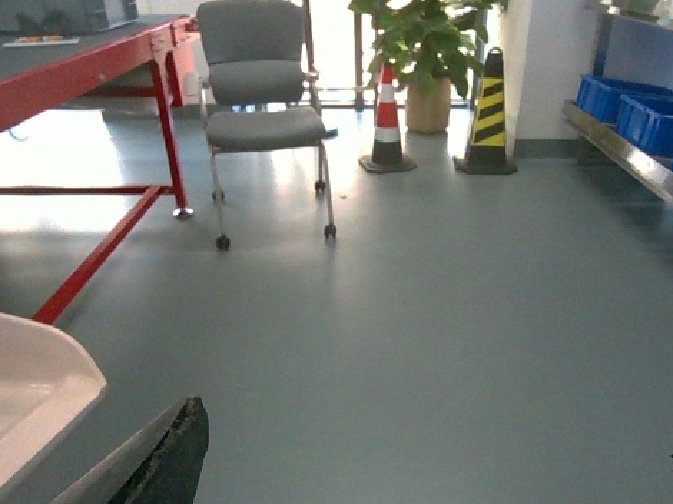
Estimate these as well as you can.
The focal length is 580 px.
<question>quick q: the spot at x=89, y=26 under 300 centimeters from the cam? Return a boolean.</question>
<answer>true</answer>
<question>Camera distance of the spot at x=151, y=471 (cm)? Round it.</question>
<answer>8 centimeters</answer>
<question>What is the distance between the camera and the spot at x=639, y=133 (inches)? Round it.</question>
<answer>96 inches</answer>
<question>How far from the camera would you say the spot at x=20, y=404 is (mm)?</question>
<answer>301 millimeters</answer>
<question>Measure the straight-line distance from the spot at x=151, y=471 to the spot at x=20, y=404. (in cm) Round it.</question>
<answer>26 centimeters</answer>
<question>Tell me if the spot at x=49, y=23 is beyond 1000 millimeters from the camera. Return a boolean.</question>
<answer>true</answer>
